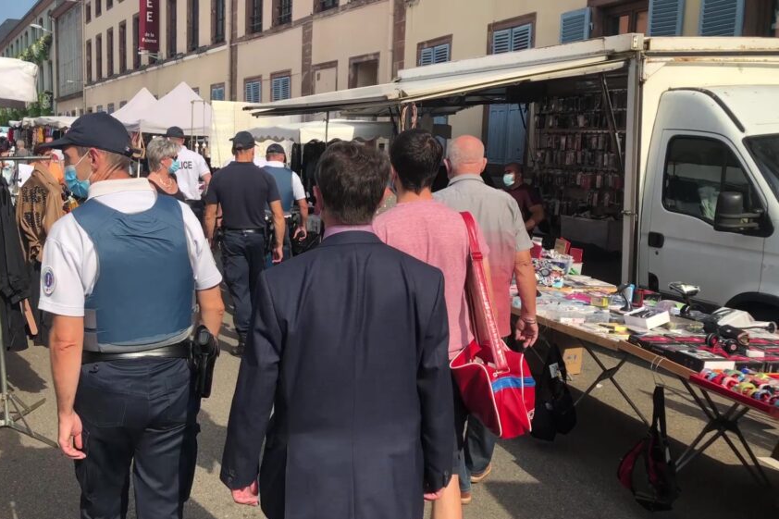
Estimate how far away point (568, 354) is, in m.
5.457
